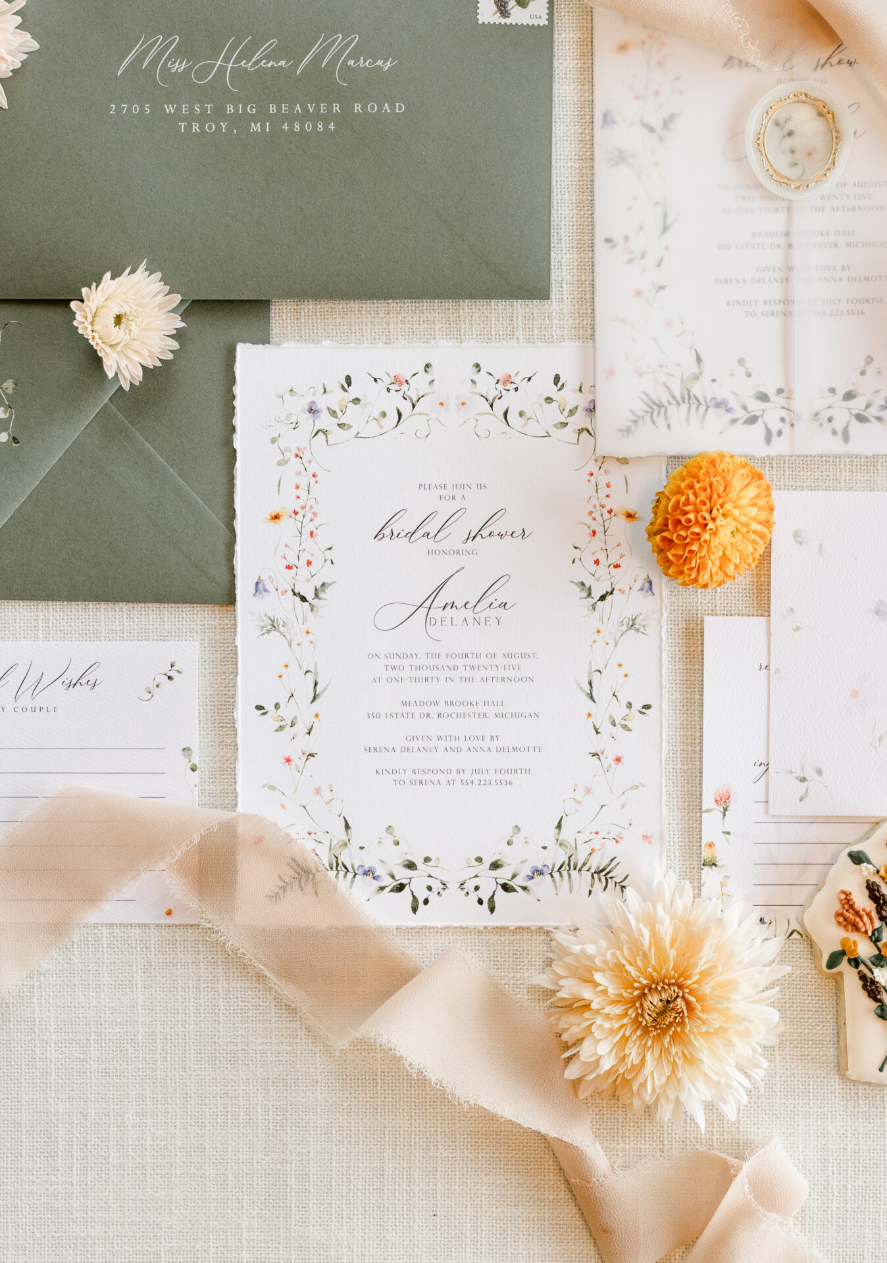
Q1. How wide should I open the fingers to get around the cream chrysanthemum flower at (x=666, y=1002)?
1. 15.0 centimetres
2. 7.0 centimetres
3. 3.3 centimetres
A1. 2. 7.0 centimetres

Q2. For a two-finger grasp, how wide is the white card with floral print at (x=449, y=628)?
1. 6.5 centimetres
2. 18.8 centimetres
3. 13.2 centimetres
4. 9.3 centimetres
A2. 3. 13.2 centimetres

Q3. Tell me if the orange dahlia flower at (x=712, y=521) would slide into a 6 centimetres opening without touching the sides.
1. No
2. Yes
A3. 2. Yes

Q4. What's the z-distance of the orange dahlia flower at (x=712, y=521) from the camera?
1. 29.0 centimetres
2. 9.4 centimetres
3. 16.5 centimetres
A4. 1. 29.0 centimetres

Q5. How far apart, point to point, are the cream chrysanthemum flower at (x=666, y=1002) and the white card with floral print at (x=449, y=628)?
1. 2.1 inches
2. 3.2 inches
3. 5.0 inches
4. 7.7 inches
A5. 3. 5.0 inches

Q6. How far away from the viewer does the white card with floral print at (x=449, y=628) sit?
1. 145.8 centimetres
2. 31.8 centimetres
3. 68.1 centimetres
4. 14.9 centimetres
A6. 2. 31.8 centimetres

